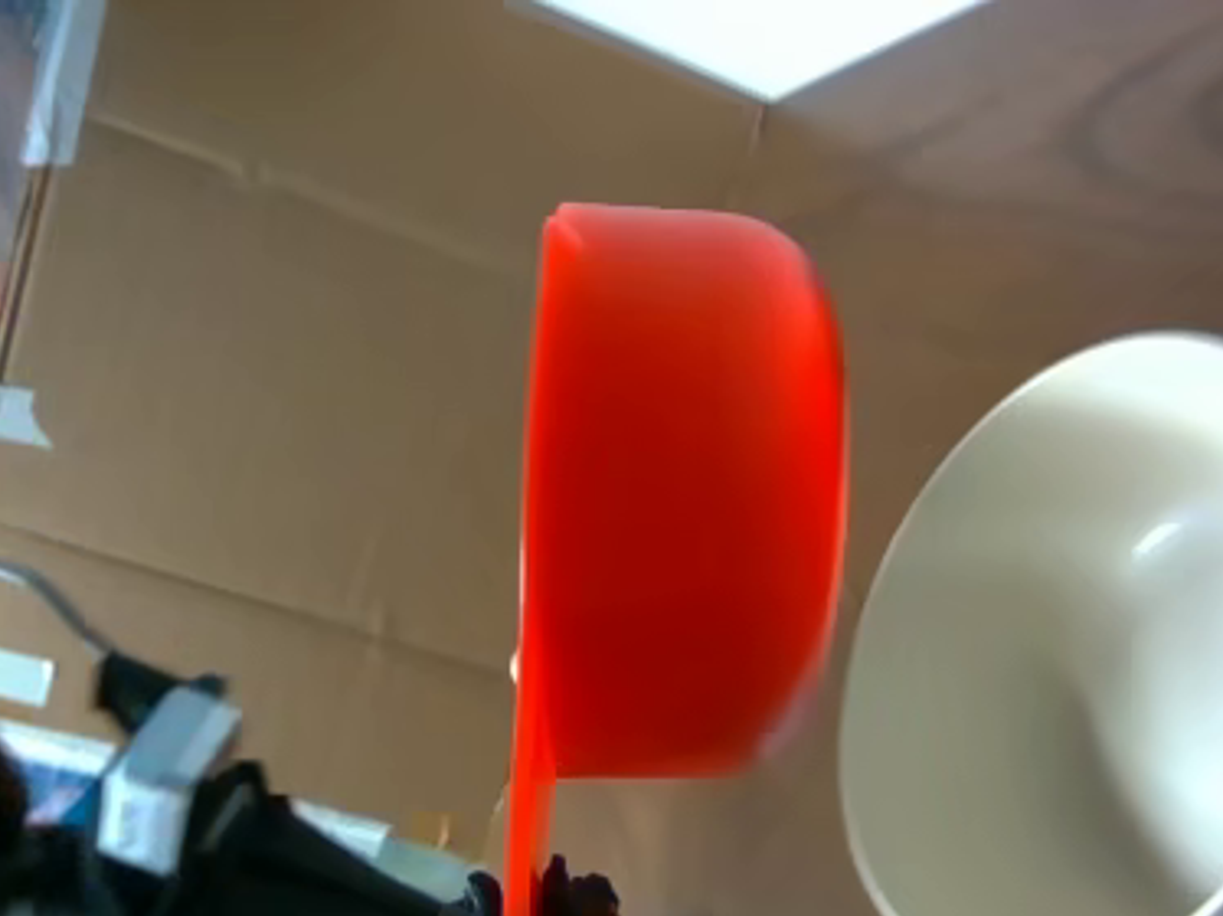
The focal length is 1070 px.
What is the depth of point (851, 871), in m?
0.490
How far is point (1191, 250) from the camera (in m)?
0.401
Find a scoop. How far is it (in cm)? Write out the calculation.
Position in the image: (688, 374)
Edges: (525, 591), (832, 607)
Span in pixels = sqrt((832 - 525)**2 + (607 - 591)**2) = 307 px
True span ~ 2.6 cm
Distance = focal length * true span / span in pixels = 1070 * 2.6 / 307 = 9.1 cm
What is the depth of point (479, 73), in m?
0.947
